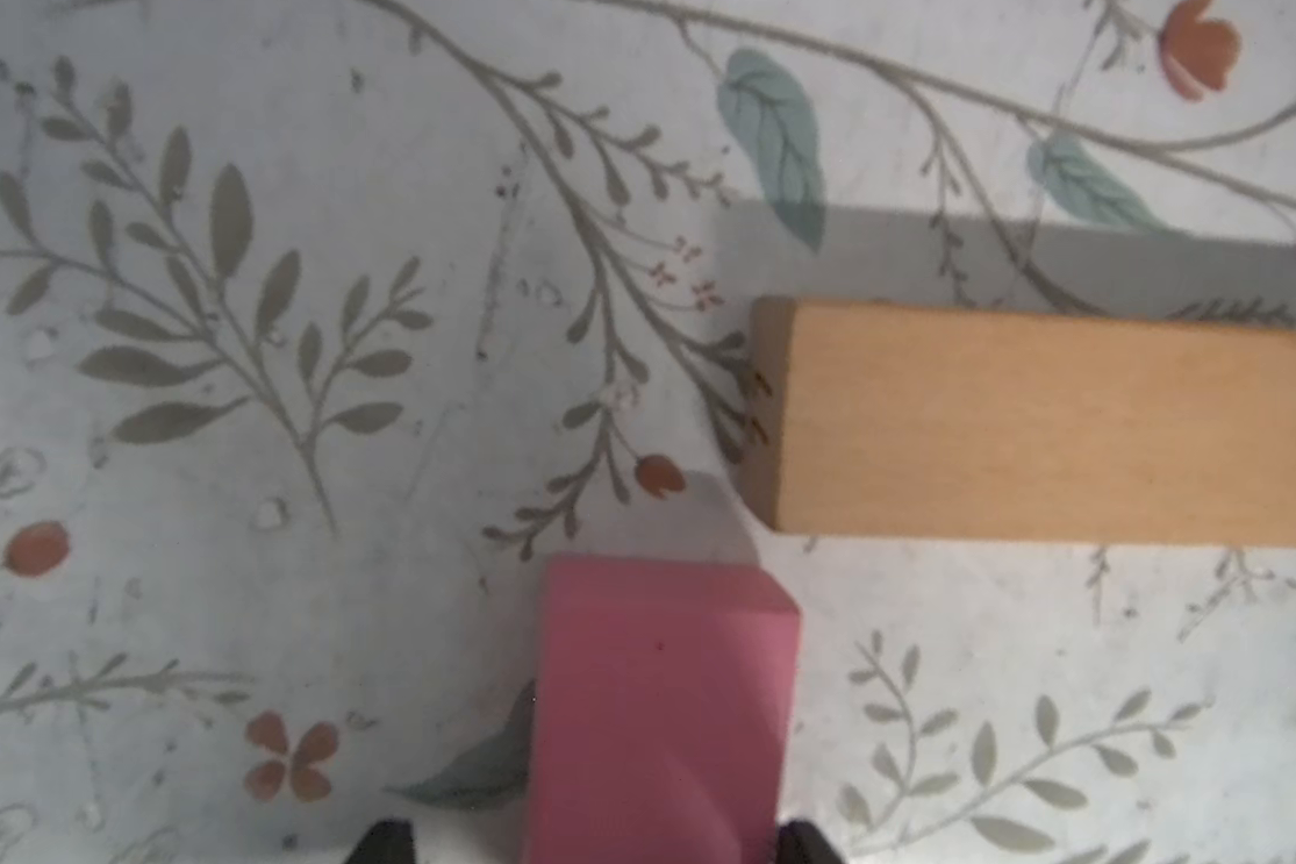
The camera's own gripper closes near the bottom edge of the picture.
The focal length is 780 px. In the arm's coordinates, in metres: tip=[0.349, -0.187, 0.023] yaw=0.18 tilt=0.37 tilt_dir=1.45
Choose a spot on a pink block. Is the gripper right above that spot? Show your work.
Pink block: at (651, 748)
Going straight down, the gripper lands at: (589, 857)
Error right in the picture ~ 0.005 m
Error up in the picture ~ 0.018 m
Picture right, in the arm's axes = (cos(yaw), sin(yaw)) = (cos(0.18), sin(0.18)) = (0.984, 0.179)
Picture up, in the arm's axes = (-sin(yaw), cos(yaw)) = (-0.179, 0.984)
Move = error right * picture right + error up * picture up = 0.005 * (0.984, 0.179) + 0.018 * (-0.179, 0.984) = (0.002, 0.019) m
Goal = tip + move = (0.349, -0.187) + (0.002, 0.019) = (0.351, -0.168) m
Length of the move = sqrt(0.002**2 + 0.019**2) = 0.019 m
Lined up (within 0.02 m)? 0.019 < 0.02, so yes
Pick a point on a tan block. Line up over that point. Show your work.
Tan block: at (1081, 426)
Going straight down, the gripper lands at: (589, 857)
Error right in the picture ~ 0.054 m
Error up in the picture ~ 0.050 m
Picture right, in the arm's axes = (cos(yaw), sin(yaw)) = (cos(0.18), sin(0.18)) = (0.984, 0.179)
Picture up, in the arm's axes = (-sin(yaw), cos(yaw)) = (-0.179, 0.984)
Move = error right * picture right + error up * picture up = 0.054 * (0.984, 0.179) + 0.050 * (-0.179, 0.984) = (0.044, 0.059) m
Goal = tip + move = (0.349, -0.187) + (0.044, 0.059) = (0.393, -0.128) m
Length of the move = sqrt(0.044**2 + 0.059**2) = 0.074 m
Already lined up (within 0.02 m)? 0.074 >= 0.02, so no
